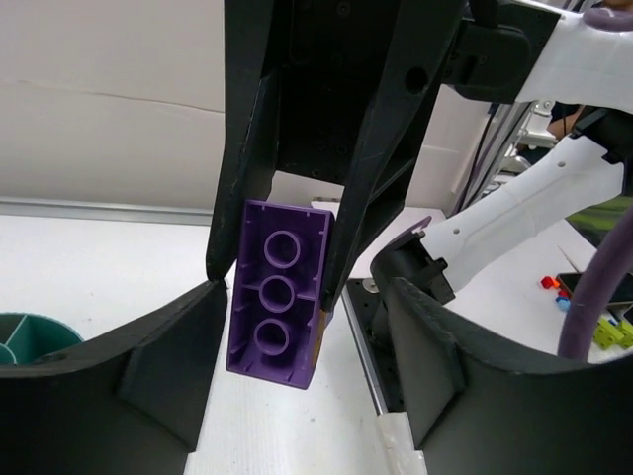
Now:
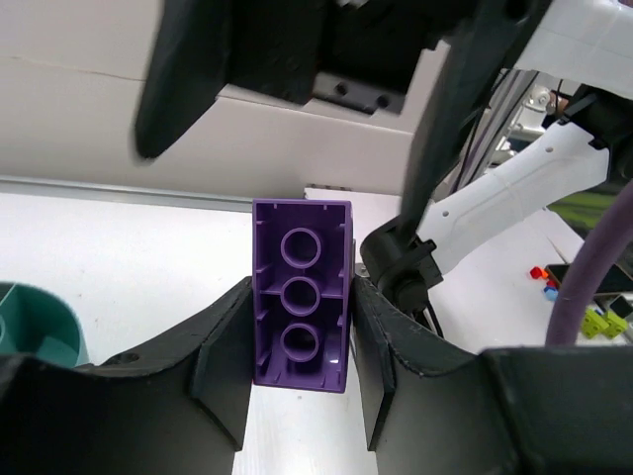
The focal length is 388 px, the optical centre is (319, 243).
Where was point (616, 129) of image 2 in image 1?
[630, 143]
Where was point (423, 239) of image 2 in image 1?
[434, 258]
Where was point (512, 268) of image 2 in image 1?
[524, 280]
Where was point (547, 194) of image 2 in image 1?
[560, 209]
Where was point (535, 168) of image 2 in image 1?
[548, 184]
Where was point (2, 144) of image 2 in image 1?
[10, 167]
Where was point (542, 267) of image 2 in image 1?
[553, 277]
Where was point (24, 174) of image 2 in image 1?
[31, 195]
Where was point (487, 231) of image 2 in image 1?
[499, 248]
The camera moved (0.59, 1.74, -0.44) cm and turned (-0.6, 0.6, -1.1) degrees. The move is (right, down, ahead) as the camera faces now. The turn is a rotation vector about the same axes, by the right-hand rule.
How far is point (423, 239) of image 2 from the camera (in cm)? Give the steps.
Same point in image 1: (434, 258)
Lens distortion: small
Without the rotation = (434, 258) rotated by (0.6, -0.6, 1.1) degrees = (429, 256)
Disparity in y = 256 - 239 = 17 px
Pixels from centre = 256 - 243 = 13 px
Depth = (focal length * move down - pixels from centre * move ahead) / disparity = (388 * 1.74 - 13 * (-0.44)) / 17 = (675.12 - (-5.72)) / 17 = 680.84 / 17 = 40.0 cm
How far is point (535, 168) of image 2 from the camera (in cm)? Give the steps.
Same point in image 1: (548, 184)
Lens distortion: small
Without the rotation = (548, 184) rotated by (0.6, -0.6, 1.1) degrees = (544, 185)
Disparity in y = 185 - 168 = 17 px
Pixels from centre = 185 - 243 = -58 px
Depth = (focal length * move down - pixels from centre * move ahead) / disparity = (388 * 1.74 - (-58) * (-0.44)) / 17 = (675.12 - 25.52) / 17 = 649.6 / 17 = 38.2 cm
